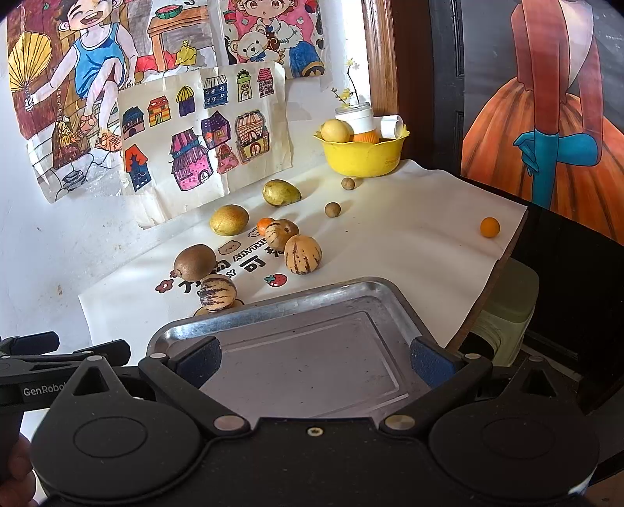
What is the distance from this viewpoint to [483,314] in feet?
2.181

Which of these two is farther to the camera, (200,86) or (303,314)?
(200,86)

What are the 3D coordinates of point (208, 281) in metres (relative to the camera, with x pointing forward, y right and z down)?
(0.335, -0.128, 0.015)

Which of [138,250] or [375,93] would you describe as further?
[375,93]

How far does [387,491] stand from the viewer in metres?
0.037

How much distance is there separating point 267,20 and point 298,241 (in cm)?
48.8

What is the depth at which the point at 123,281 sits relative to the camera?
16.91 inches

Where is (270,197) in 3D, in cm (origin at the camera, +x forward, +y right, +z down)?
(54.0, -8.5, -13.6)

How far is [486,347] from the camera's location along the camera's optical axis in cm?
70.1

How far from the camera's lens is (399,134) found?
1.954 feet

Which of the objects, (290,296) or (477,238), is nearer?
(290,296)

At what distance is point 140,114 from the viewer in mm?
370

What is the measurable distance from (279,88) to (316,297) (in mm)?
467

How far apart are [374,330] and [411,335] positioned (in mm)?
42

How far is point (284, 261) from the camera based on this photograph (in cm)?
43.1

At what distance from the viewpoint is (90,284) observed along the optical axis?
16.84 inches

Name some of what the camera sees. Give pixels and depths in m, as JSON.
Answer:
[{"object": "white printed cloth", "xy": [410, 234], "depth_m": 0.449}, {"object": "yellow bowl", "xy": [365, 156], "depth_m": 0.561}, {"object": "metal tray", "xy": [312, 351], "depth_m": 0.300}]

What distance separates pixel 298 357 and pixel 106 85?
0.501m
